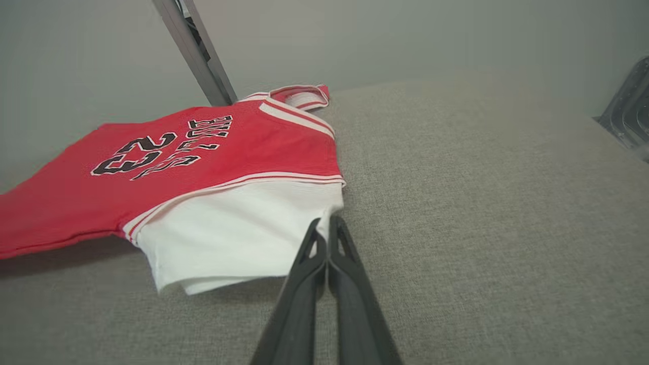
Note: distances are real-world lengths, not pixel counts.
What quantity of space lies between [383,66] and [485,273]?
526mm

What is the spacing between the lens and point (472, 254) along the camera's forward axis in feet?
0.52

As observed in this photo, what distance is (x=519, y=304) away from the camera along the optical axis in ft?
0.44

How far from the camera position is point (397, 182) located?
0.20 meters

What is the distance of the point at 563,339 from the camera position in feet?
0.40

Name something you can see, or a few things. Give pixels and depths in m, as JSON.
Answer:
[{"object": "white sleeve", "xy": [239, 233], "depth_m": 0.145}, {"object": "grey post", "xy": [195, 51], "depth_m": 0.526}, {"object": "red jersey", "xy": [203, 147], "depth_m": 0.252}]

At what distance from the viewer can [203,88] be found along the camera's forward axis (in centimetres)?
58.4

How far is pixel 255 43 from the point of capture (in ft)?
1.69

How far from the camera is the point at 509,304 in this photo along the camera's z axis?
0.446 feet

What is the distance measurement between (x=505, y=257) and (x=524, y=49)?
59.1 centimetres

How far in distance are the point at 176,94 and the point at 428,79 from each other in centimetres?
56.7

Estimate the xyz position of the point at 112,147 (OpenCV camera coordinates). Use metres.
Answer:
(-0.251, -0.064, 0.291)

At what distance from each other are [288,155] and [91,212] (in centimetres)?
16.6

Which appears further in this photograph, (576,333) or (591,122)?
(591,122)

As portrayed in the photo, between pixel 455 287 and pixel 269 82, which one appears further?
pixel 269 82

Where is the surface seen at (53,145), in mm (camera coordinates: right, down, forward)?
(-779, -161, 687)

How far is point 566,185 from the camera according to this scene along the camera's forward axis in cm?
17.9

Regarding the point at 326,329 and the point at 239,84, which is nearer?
the point at 326,329
